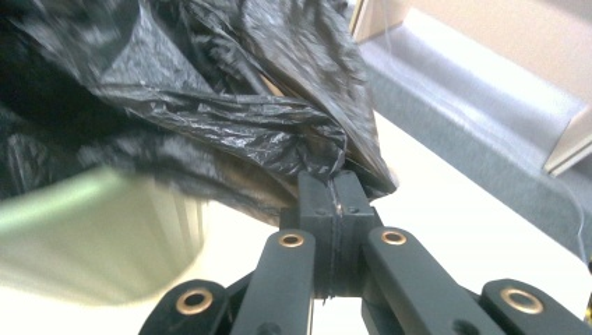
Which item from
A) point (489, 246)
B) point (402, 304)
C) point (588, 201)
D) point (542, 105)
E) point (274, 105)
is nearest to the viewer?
point (402, 304)

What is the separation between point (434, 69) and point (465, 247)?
165.9 cm

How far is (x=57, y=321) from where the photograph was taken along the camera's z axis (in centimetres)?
24.9

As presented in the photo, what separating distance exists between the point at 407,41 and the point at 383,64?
1.155 ft

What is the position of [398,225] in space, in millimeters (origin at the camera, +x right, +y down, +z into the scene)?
(119, 67, 351)

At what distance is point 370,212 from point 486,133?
1.69 meters

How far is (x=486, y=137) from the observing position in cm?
146.2

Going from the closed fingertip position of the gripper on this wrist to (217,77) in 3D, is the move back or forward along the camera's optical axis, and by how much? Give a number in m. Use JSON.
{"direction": "forward", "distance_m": 0.025}

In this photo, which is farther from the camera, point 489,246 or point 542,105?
point 542,105

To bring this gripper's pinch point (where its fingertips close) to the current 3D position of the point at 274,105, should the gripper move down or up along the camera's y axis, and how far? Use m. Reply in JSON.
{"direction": "up", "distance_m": 0.030}

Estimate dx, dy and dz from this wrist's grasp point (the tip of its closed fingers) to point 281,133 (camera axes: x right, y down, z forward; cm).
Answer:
(-1.4, -2.0, 0.5)

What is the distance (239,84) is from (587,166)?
1923 millimetres

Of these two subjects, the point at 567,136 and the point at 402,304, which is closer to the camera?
the point at 402,304

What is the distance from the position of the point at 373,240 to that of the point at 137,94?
0.10 m

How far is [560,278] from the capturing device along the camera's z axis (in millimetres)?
344

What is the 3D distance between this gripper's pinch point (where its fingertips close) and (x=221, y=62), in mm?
73

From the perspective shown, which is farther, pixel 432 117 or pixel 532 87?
pixel 532 87

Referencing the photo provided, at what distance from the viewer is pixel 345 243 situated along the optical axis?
8.0 cm

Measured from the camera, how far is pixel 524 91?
1.75m

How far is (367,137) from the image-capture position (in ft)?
0.40

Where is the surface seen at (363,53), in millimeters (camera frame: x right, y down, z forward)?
(386, -644, 1714)

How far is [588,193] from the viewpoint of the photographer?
1333 millimetres

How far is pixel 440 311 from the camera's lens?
4.7 centimetres

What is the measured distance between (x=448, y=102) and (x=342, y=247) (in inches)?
68.23

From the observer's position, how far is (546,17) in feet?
3.69

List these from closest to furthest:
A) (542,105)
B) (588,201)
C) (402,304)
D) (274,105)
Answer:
(402,304) < (274,105) < (588,201) < (542,105)

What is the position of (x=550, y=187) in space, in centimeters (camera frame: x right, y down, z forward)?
(112.1, 8.9, 132.2)
